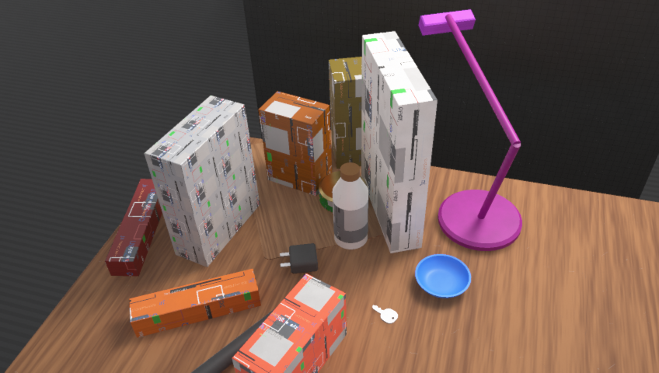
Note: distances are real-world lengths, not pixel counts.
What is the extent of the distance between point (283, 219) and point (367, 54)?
0.319 metres

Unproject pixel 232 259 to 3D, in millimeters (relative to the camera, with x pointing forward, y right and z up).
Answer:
(961, -158, -120)

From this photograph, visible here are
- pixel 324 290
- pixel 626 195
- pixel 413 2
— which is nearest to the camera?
pixel 324 290

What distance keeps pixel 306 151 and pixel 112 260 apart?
358 mm

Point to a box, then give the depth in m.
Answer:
[346,109], 1.033 m

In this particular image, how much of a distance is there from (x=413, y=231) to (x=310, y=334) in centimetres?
27.6

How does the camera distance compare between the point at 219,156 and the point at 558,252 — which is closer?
the point at 219,156

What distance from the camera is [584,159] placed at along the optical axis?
140.1cm

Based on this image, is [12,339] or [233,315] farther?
[12,339]

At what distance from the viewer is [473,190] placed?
1039 mm

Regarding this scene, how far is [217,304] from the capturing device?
0.858 meters

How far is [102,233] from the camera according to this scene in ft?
6.314

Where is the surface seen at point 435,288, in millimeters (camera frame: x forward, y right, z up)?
(899, 162, -156)

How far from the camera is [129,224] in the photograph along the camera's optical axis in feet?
3.209

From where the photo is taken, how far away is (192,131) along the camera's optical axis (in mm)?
862

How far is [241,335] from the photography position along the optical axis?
825mm

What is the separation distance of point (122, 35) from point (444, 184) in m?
2.381

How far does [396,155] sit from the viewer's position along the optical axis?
82.2cm
